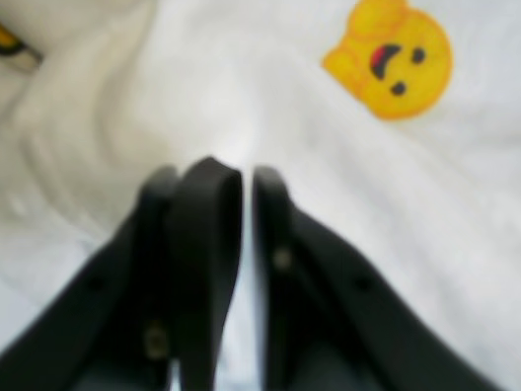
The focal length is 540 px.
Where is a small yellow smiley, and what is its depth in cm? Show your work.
Location: (389, 61)
Edges: (347, 24), (440, 94)
Size in pixels = √((440 - 347)² + (94 - 24)²) = 116 px
Actual size ≈ 3.4 cm
Depth = focal length · actual size / size in pixels = 540 · 3.4 / 116 = 15.8 cm
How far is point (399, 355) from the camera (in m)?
0.068
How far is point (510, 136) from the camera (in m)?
0.152
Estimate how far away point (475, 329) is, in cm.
14.9
